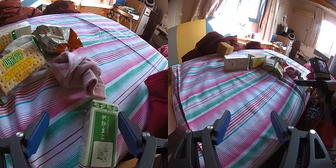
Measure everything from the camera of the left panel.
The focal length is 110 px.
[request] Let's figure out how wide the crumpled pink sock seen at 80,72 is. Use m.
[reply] 0.045 m
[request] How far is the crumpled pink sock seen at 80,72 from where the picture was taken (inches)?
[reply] 5.1 in
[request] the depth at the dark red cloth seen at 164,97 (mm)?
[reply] 134 mm
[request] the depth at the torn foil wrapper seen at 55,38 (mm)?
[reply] 164 mm
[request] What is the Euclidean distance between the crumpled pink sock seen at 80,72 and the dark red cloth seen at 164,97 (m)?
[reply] 0.141 m
